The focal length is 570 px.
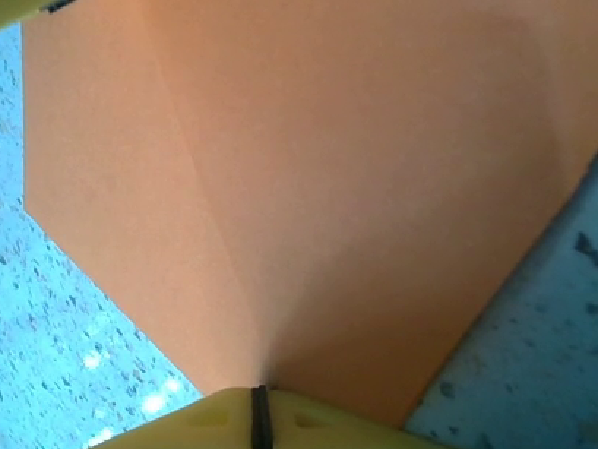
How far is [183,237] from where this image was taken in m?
0.094

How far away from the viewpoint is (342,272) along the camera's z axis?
0.243ft

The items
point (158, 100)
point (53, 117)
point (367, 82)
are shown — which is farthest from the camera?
point (53, 117)

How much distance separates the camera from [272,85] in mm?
71

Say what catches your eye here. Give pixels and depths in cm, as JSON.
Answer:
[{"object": "paper", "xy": [370, 111], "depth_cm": 6.3}]

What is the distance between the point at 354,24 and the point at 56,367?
13.1cm

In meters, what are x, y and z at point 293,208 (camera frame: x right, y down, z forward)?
(-0.001, -0.002, 0.076)

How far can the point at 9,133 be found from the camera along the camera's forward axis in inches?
4.84

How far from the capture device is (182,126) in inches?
3.32

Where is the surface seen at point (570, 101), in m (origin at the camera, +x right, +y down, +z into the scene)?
(0.023, -0.011, 0.051)

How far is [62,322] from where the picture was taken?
0.457 feet

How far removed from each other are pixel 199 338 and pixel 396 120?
57 mm

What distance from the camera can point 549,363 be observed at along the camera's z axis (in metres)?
0.061

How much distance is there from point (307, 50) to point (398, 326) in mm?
35

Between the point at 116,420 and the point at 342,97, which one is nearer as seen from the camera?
the point at 342,97

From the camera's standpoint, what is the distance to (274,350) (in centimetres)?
8.9

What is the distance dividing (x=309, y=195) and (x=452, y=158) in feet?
0.066

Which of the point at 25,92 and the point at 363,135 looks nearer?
the point at 363,135
